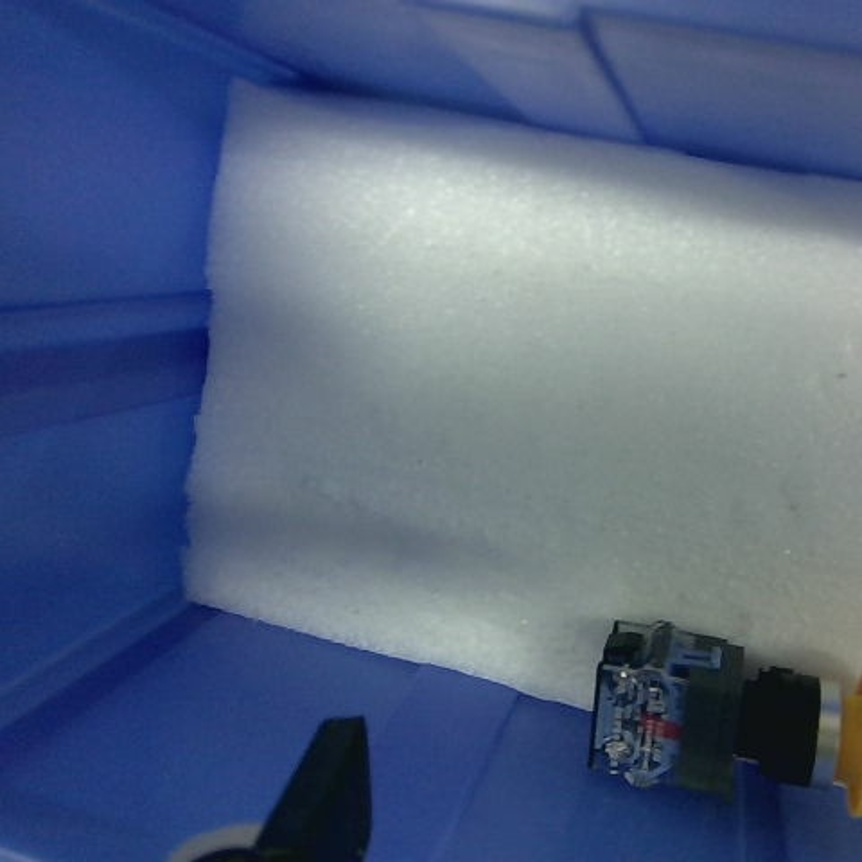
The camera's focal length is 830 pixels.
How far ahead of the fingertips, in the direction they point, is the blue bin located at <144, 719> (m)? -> About 0.058 m.
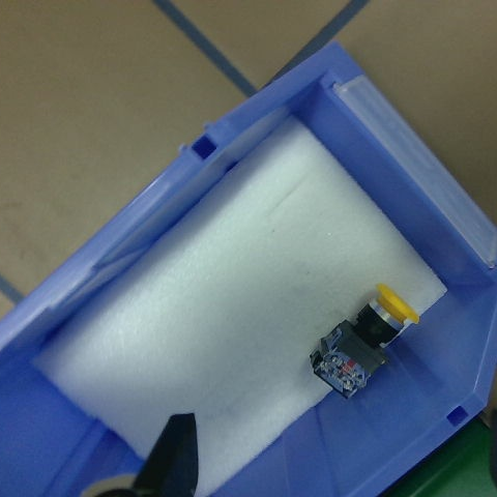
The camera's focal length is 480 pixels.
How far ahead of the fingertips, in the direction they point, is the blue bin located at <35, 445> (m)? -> About 0.122 m.
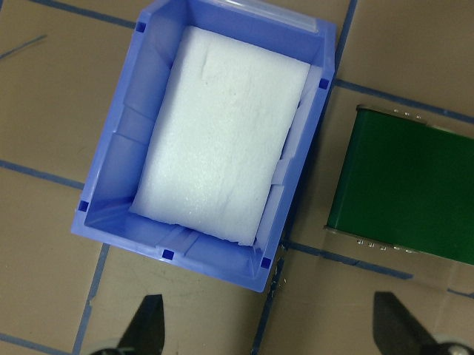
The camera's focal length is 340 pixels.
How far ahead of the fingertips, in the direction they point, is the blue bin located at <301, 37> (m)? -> About 0.284 m.
